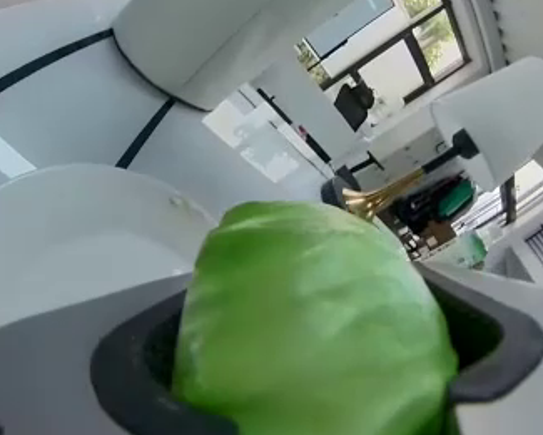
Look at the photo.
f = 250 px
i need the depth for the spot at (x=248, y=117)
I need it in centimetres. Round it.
30 centimetres
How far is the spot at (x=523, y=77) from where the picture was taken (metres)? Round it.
0.19 metres
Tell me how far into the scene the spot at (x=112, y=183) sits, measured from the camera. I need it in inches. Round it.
5 inches
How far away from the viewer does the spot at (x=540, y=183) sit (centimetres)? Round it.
396 centimetres
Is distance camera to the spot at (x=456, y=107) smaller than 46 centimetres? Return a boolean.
True
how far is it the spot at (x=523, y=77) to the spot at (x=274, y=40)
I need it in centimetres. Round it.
32 centimetres
